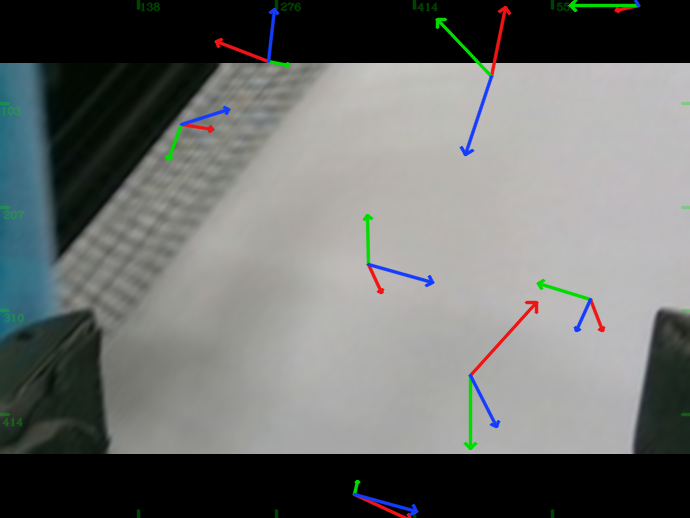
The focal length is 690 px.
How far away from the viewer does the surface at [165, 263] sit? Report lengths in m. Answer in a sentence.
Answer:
The distance from the camera to the surface at [165, 263] comes out to 0.437 m.
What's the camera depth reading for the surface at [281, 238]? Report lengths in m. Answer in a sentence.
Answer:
The camera is separated from the surface at [281, 238] by 0.379 m.
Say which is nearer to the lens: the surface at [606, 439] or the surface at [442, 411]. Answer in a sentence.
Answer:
Between the surface at [442, 411] and the surface at [606, 439], the nearer to the camera turns out to be the surface at [606, 439].
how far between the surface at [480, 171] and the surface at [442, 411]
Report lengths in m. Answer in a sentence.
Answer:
The vector from the surface at [480, 171] to the surface at [442, 411] has a length of 0.122 m.
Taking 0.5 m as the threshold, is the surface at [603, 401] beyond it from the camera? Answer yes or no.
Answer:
No.
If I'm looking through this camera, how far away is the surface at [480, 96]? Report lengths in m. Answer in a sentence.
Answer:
From where the picture was taken, the surface at [480, 96] is about 0.356 m away.
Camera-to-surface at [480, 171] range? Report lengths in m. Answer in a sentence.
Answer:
From the viewpoint of this photo, the surface at [480, 171] is 0.318 m away.
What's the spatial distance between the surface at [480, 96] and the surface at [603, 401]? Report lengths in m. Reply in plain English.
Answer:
Straight-line distance, the surface at [480, 96] to the surface at [603, 401]: 0.190 m.
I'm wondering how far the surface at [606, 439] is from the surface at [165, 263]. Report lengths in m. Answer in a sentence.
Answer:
Measured point to point, the surface at [165, 263] and the surface at [606, 439] are 0.306 m apart.
